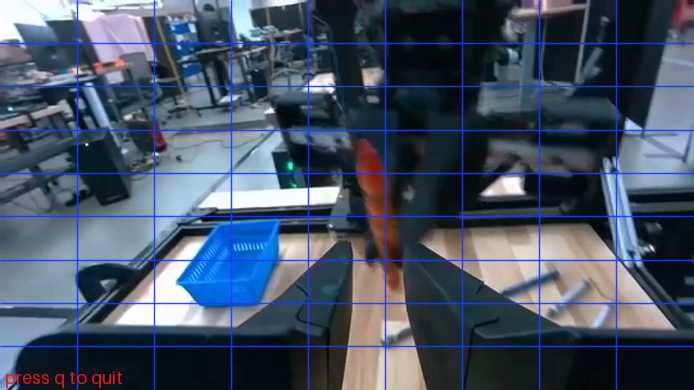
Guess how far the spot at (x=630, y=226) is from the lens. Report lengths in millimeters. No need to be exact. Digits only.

471

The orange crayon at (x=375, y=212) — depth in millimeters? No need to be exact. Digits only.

135

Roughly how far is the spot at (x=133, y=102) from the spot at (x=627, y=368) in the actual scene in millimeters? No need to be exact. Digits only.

5491

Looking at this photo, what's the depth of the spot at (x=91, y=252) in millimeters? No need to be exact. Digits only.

2383

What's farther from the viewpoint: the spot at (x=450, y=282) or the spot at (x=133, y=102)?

spot at (x=133, y=102)

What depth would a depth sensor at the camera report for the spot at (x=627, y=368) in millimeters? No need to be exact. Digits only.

36

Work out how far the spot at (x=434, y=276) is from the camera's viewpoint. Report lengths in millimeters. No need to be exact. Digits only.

79

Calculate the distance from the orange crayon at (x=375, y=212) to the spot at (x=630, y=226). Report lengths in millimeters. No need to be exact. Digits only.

503

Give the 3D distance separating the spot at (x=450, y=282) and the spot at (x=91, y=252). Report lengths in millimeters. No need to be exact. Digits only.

2941

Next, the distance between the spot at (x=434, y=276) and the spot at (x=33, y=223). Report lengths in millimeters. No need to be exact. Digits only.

3957

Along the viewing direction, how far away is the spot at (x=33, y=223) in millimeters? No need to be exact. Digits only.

2956

